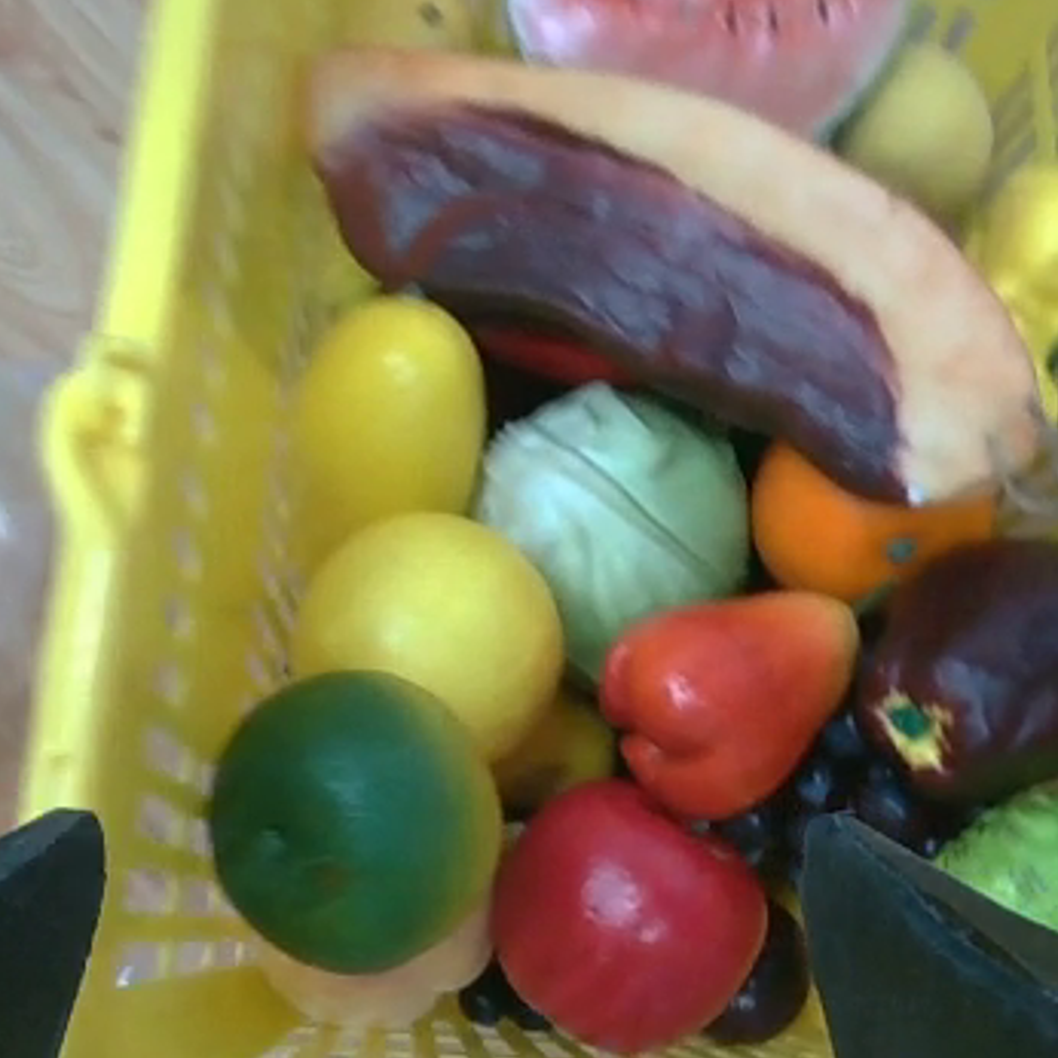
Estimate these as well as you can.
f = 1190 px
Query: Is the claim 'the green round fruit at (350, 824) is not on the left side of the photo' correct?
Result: No.
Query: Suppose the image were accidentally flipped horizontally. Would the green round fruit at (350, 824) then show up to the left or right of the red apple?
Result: Right.
